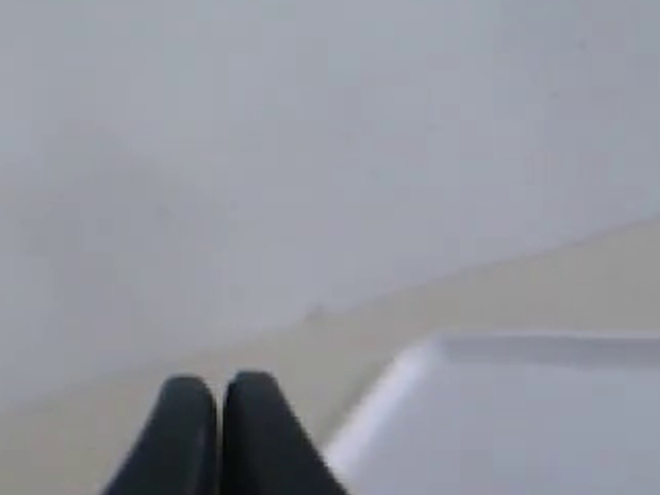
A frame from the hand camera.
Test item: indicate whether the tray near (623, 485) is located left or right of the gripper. Pretty sure it's right.
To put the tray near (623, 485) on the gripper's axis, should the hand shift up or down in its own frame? Go down.
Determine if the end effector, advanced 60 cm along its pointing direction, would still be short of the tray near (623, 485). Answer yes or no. no
